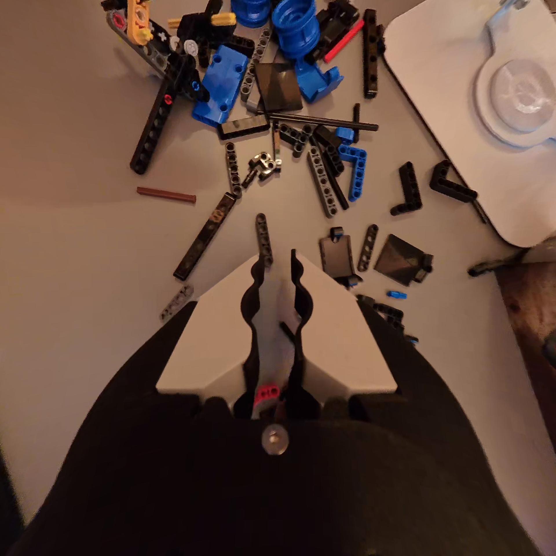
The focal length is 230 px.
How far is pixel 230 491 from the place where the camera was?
0.138 ft

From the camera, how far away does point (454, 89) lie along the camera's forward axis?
199 mm

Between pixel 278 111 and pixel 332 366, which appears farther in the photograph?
pixel 278 111

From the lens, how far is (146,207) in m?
0.167

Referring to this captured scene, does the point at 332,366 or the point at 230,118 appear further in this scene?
the point at 230,118

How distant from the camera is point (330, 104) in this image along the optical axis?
188 mm

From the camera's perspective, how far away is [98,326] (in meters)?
0.159

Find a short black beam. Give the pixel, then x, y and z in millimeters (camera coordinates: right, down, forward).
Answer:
(264, 237), at (-10, -29, 171)

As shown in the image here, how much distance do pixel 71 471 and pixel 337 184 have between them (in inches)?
7.67

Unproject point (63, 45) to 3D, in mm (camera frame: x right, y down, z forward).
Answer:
(-150, -162, 163)

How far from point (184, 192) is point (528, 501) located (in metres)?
0.372

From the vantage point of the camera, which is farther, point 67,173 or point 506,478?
point 506,478

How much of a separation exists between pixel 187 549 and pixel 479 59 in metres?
0.343

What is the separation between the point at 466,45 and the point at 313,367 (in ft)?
0.999

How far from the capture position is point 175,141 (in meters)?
0.171

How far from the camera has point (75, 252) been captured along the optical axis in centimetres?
15.9

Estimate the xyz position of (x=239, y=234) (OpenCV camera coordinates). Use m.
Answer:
(-0.029, -0.032, 0.175)

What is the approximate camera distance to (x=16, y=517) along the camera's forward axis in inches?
5.67

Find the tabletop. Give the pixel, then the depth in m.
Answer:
(75, 270), 0.159 m
